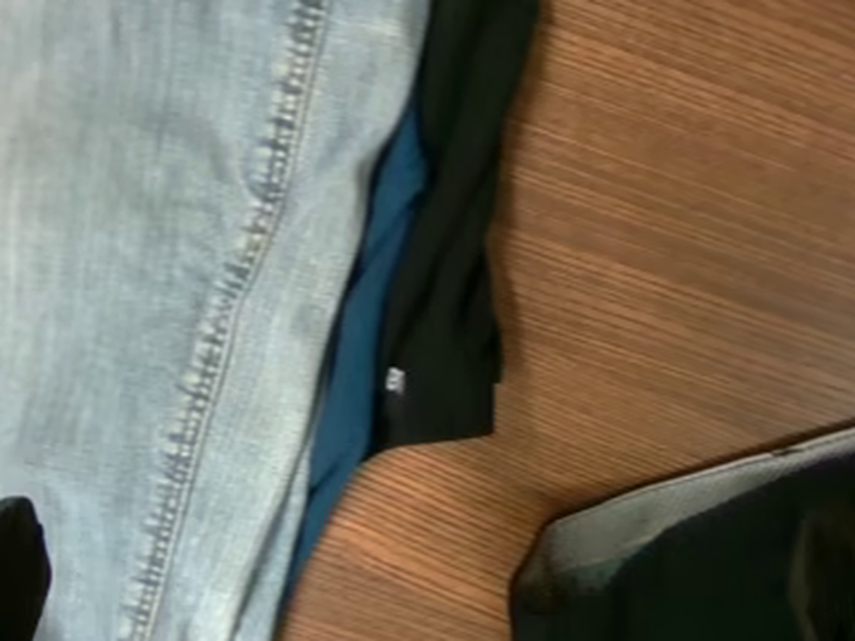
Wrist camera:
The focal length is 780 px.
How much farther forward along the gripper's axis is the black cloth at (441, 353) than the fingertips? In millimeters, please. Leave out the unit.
130
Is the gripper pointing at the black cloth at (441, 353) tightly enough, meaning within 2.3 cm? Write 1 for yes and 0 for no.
0
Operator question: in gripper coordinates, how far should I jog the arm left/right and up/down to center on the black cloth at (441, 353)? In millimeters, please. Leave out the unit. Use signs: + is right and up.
[5, -57]
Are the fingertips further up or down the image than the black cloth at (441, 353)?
down
